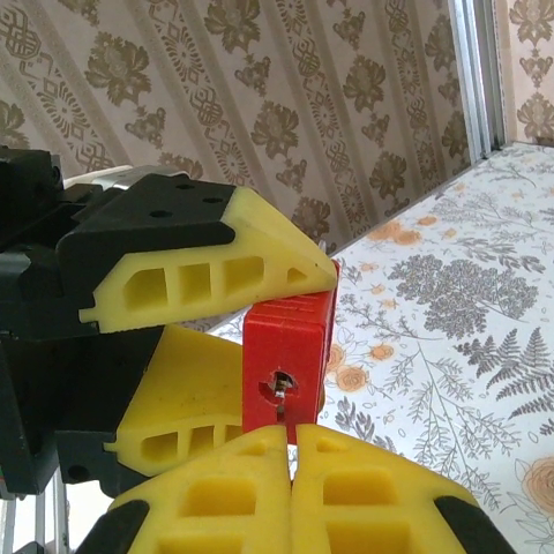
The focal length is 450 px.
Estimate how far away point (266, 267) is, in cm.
11.5
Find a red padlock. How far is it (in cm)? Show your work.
Position in the image: (287, 335)
Endpoints: (243, 358), (324, 367)
Apparent span = sqrt((324 - 243)^2 + (367 - 358)^2) = 81 px
Actual span ≈ 2.1 cm
Depth = focal length * actual span / apparent span = 450 * 2.1 / 81 = 11.7 cm
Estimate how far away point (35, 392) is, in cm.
11.4
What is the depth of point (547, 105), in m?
0.613
